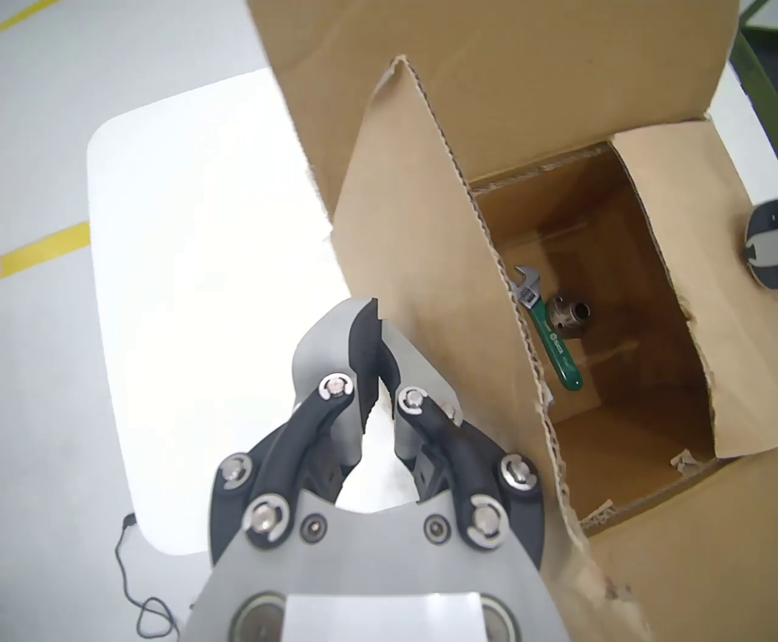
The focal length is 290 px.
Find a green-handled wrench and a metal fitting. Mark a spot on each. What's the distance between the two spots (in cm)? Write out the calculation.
Green-handled wrench: pixel (550, 340), depth ≈ 32.6 cm
Metal fitting: pixel (568, 312), depth ≈ 31.1 cm
Gap in the image plane ≈ 3.3 cm
Depth gap = 32.6 - 31.1 = 1.5 cm
Distance = sqrt(gap in the image plane^2 + depth gap^2) = sqrt(3.3^2 + 1.5^2) = 3.6 cm
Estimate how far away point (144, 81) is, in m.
1.089
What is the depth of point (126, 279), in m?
0.353
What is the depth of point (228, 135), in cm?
37.6
